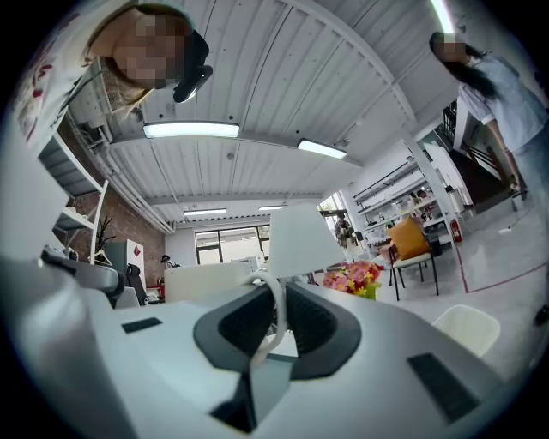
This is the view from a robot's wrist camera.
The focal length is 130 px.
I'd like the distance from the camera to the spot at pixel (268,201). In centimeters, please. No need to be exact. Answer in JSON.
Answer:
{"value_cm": 440}
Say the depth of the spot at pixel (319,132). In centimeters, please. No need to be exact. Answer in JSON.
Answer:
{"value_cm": 217}
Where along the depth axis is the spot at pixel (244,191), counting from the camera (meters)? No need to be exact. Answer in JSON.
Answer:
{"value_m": 3.55}
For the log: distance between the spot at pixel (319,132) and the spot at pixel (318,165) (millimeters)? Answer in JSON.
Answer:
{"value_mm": 1039}
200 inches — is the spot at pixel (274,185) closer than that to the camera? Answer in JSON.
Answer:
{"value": true}
